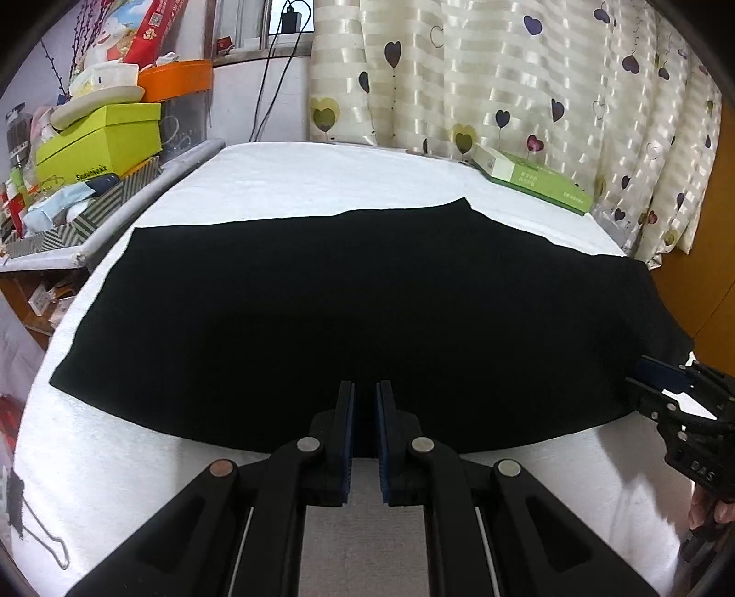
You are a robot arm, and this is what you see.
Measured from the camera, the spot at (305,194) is 26 cm away.
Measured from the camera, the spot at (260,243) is 18 cm away.
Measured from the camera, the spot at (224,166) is 31 cm away.
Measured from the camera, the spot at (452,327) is 15 cm away.
